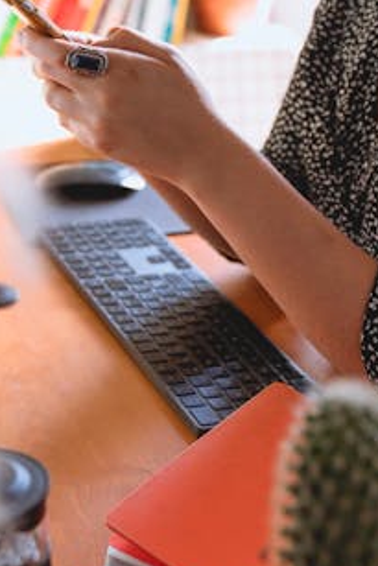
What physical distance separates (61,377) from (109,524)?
1.00 feet

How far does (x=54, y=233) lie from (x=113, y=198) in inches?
5.9

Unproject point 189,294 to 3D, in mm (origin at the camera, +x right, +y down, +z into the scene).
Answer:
(0, 11, 1324)

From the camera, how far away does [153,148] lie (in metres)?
1.18

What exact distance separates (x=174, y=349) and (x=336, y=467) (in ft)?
2.40

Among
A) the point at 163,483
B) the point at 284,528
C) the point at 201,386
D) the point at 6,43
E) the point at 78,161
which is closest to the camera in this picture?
the point at 284,528

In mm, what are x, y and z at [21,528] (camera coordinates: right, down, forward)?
(-83, 120, 659)

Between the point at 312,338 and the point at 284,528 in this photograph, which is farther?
the point at 312,338

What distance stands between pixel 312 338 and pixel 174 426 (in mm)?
160

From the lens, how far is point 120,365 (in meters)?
1.18

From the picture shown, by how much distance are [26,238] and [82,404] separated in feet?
1.31

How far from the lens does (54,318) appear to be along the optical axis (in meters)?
1.28

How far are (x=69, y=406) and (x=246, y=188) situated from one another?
249mm

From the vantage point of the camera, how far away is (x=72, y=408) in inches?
43.6

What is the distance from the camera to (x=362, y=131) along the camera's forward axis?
1424mm

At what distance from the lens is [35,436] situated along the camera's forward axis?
3.49 ft

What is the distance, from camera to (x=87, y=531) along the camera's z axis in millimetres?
941

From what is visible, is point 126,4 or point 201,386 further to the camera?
point 126,4

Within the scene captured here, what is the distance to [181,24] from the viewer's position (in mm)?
2727

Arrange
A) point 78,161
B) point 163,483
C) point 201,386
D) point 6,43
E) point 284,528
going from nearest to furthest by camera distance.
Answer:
point 284,528
point 163,483
point 201,386
point 78,161
point 6,43

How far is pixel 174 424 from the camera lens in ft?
3.56

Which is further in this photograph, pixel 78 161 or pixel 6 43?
pixel 6 43

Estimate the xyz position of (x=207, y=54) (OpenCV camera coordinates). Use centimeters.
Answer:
(4, -48, 270)
